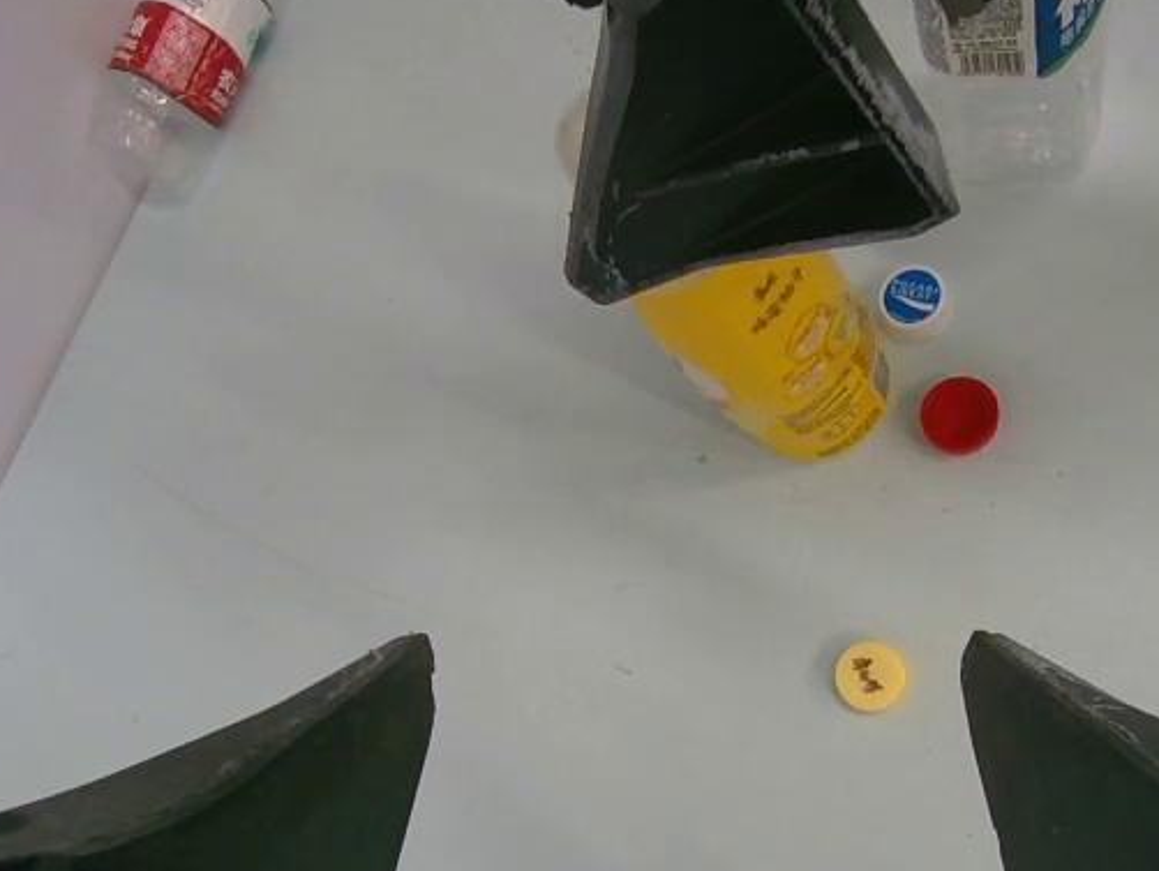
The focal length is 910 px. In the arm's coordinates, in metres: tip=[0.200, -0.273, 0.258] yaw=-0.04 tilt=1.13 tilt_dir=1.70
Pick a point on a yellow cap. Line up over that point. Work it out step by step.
Yellow cap: pixel (869, 671)
Going straight down, the gripper lands at: (907, 705)
Offset right in the picture ≈ -0.014 m
Offset up in the picture ≈ 0.013 m
Picture right, in the arm's axes = (cos(yaw), sin(yaw)) = (cos(-0.04), sin(-0.04)) = (0.999, -0.040)
Picture up, in the arm's axes = (-sin(yaw), cos(yaw)) = (0.040, 0.999)
Move = offset right × picture right + offset up × picture up = -0.014 × (0.999, -0.040) + 0.013 × (0.040, 0.999) = (-0.013, 0.014) m
Goal = tip + move = (0.200, -0.273) + (-0.013, 0.014) = (0.187, -0.259) m
Length of the move = √((-0.013)² + 0.014²) = 0.019 m
Lined up before moving (within 0.02 m)? 0.019 < 0.02, so yes
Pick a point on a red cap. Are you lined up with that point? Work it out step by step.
Red cap: pixel (961, 405)
Going straight down, the gripper lands at: (907, 705)
Offset right in the picture ≈ 0.031 m
Offset up in the picture ≈ 0.123 m
Picture right, in the arm's axes = (cos(yaw), sin(yaw)) = (cos(-0.04), sin(-0.04)) = (0.999, -0.040)
Picture up, in the arm's axes = (-sin(yaw), cos(yaw)) = (0.040, 0.999)
Move = offset right × picture right + offset up × picture up = 0.031 × (0.999, -0.040) + 0.123 × (0.040, 0.999) = (0.036, 0.122) m
Goal = tip + move = (0.200, -0.273) + (0.036, 0.122) = (0.236, -0.151) m
Length of the move = √(0.036² + 0.122²) = 0.127 m
Lined up (within 0.02 m)? 0.127 ≥ 0.02, so no
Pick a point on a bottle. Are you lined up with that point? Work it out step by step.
Bottle: pixel (1012, 105)
Going straight down, the gripper lands at: (907, 705)
Offset right in the picture ≈ 0.061 m
Offset up in the picture ≈ 0.222 m
Picture right, in the arm's axes = (cos(yaw), sin(yaw)) = (cos(-0.04), sin(-0.04)) = (0.999, -0.040)
Picture up, in the arm's axes = (-sin(yaw), cos(yaw)) = (0.040, 0.999)
Move = offset right × picture right + offset up × picture up = 0.061 × (0.999, -0.040) + 0.222 × (0.040, 0.999) = (0.070, 0.219) m
Goal = tip + move = (0.200, -0.273) + (0.070, 0.219) = (0.270, -0.054) m
Length of the move = √(0.070² + 0.219²) = 0.230 m
Lined up (within 0.02 m)? 0.230 ≥ 0.02, so no
